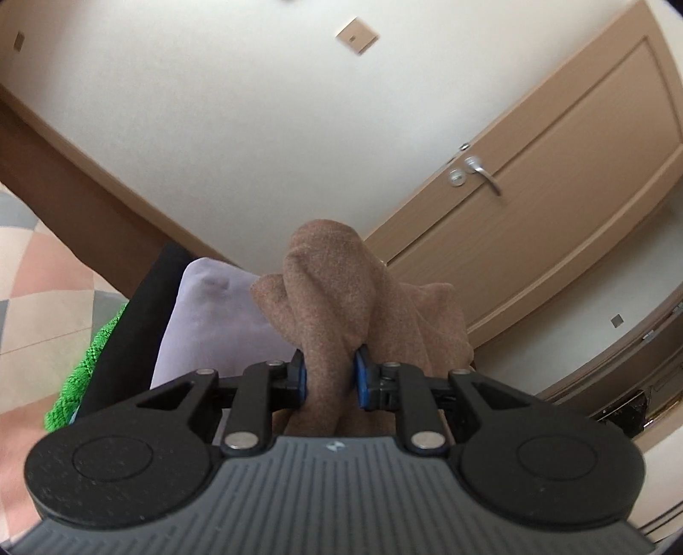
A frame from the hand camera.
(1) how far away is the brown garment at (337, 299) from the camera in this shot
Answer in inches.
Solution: 5.3 in
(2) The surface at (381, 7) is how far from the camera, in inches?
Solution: 28.3 in
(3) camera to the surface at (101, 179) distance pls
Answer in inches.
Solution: 43.5 in
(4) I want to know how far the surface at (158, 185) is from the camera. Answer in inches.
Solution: 44.6 in
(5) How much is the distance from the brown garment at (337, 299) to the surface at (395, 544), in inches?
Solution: 4.2 in
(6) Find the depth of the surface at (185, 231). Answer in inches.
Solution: 49.9 in
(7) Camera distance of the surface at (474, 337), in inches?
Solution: 49.1 in
